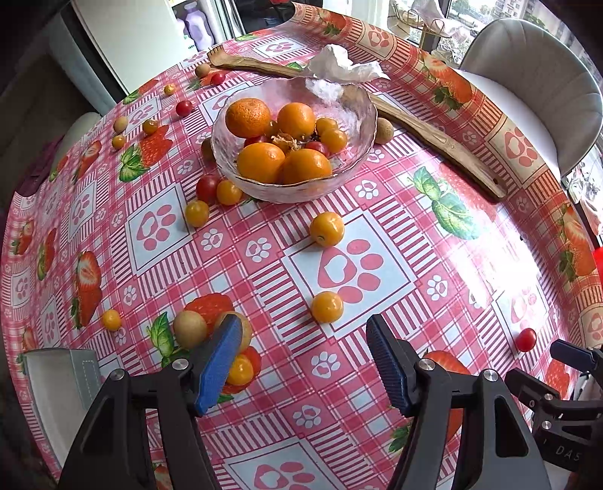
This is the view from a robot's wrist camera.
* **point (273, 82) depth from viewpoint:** 0.17 m.
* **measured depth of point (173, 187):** 0.20 m.
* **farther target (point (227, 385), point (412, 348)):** Point (227, 385).
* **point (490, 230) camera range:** 0.16 m.
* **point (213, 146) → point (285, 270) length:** 0.11 m.
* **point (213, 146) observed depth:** 0.15 m.
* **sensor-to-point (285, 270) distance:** 0.17 m.
